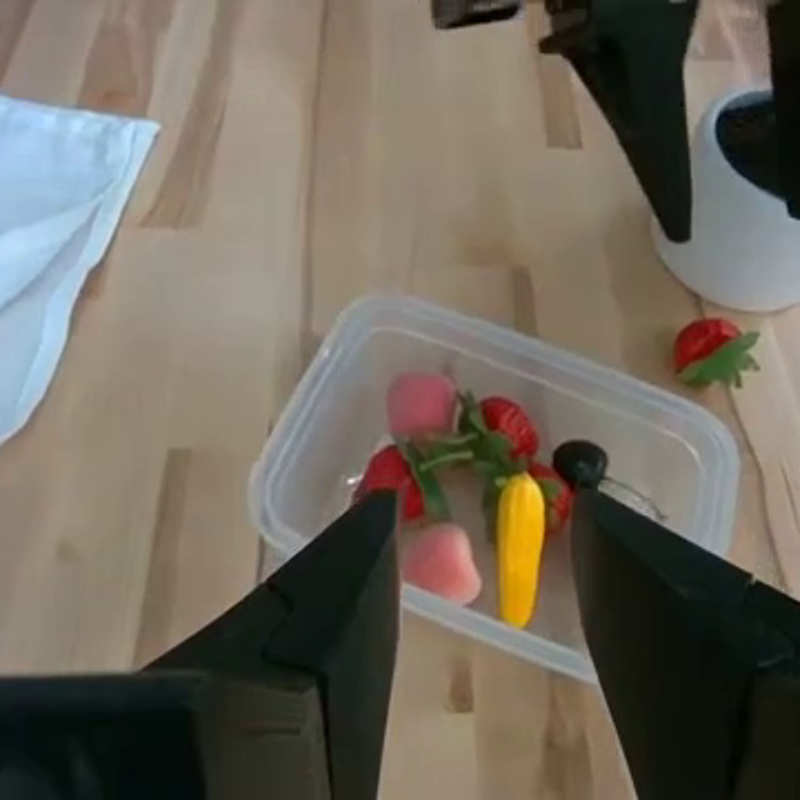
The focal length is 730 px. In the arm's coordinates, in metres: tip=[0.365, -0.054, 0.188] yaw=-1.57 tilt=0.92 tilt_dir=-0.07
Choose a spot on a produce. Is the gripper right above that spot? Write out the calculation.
Produce: at (521, 543)
Spot straight below the gripper: (415, 717)
Offset right in the image ≈ 0.038 m
Offset up in the image ≈ 0.058 m
Image right, in the arm's axes = (cos(yaw), sin(yaw)) = (cos(-1.57), sin(-1.57)) = (0.001, -1.000)
Image up, in the arm's axes = (-sin(yaw), cos(yaw)) = (1.000, 0.001)
Move = offset right × image right + offset up × image up = 0.038 × (0.001, -1.000) + 0.058 × (1.000, 0.001) = (0.058, -0.038) m
Goal = tip + move = (0.365, -0.054) + (0.058, -0.038) = (0.423, -0.092) m
Distance to move = √(0.058² + (-0.038)²) = 0.069 m
Lined up (within 0.02 m)? 0.069 ≥ 0.02, so no
